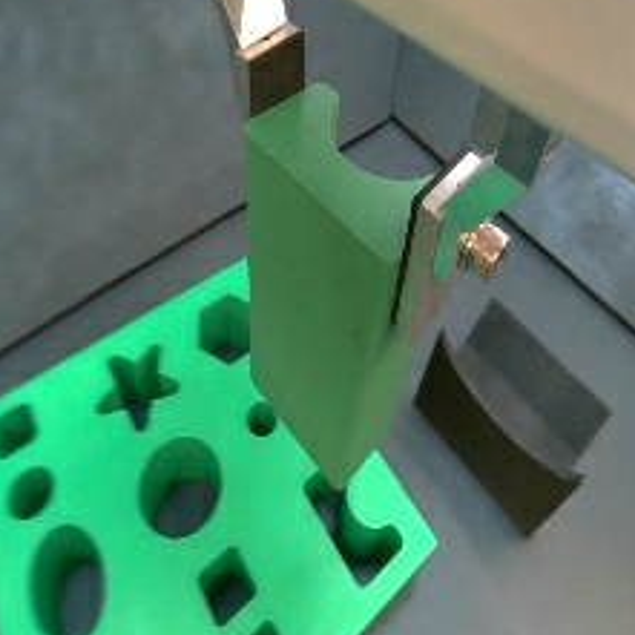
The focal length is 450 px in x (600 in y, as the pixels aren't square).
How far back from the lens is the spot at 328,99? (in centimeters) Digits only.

14

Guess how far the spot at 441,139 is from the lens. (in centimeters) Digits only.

57

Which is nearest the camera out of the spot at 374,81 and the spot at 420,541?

spot at 420,541

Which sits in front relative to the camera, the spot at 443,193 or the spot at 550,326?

spot at 443,193

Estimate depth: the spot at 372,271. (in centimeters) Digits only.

12

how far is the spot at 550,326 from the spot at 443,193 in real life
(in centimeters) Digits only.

40

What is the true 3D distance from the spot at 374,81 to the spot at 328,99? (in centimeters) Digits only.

47

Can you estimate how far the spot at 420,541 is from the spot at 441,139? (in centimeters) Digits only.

41

